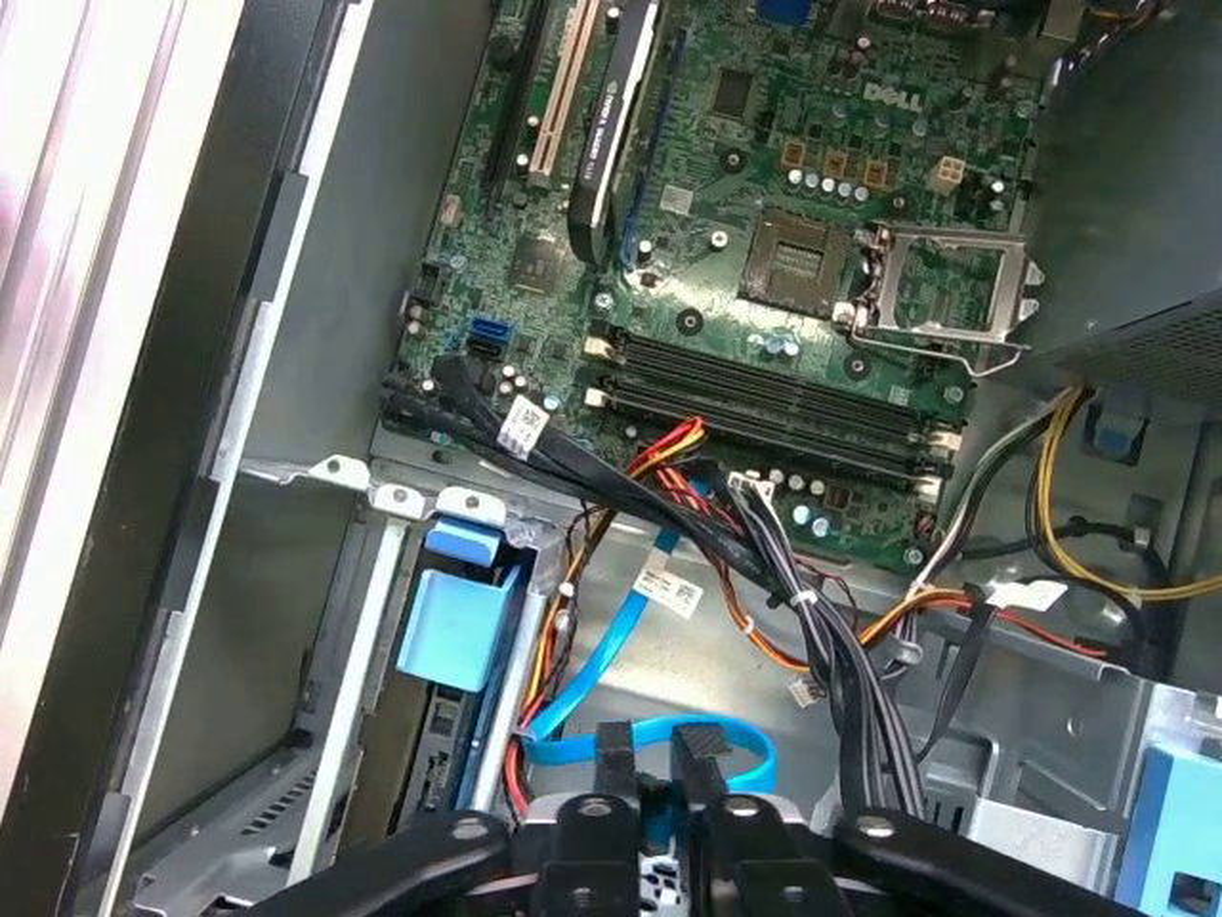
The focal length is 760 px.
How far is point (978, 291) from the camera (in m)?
0.328
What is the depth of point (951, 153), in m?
0.335
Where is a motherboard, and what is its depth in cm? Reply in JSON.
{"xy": [728, 211], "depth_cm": 33.7}
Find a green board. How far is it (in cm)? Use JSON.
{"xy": [728, 157], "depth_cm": 33.8}
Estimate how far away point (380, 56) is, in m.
0.238
